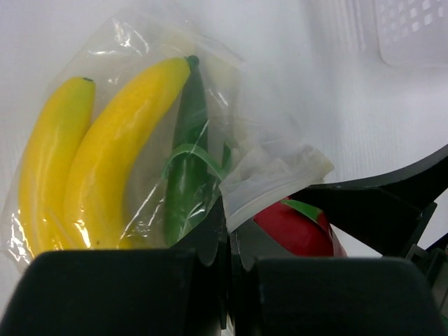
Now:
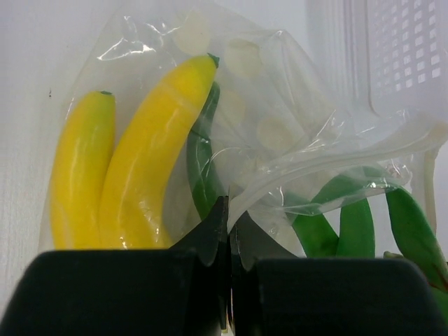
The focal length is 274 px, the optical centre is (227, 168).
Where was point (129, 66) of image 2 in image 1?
[117, 62]
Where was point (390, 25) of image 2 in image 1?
out of view
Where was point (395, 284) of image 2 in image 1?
on the gripper
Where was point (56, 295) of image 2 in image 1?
on the gripper
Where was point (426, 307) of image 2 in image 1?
on the gripper
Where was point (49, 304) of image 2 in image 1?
on the gripper
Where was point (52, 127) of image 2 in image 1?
hidden
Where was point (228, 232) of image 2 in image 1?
on the gripper
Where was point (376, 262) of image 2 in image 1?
on the gripper
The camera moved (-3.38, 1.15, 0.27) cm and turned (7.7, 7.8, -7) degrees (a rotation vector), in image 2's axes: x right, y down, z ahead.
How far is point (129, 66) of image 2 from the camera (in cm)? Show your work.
In image 1: (117, 62)
Lens distortion: small
Corrected for the turn = (117, 62) rotated by (-7.7, -7.8, 7) degrees = (90, 82)
Shift in x = 90 − 129 = -39 px
Pixels from centre = 90 − 227 = -137 px
Depth = (focal length × move right − pixels from centre × move ahead) / shift = (274 × (-3.38) − (-137) × 0.27) / (-39) = (-926.12 − (-36.99)) / (-39) = -889.13 / (-39) = 22.8 cm
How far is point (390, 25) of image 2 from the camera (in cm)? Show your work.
In image 1: out of view, so can't triangulate
Depth by eye ≈ 25.7 cm
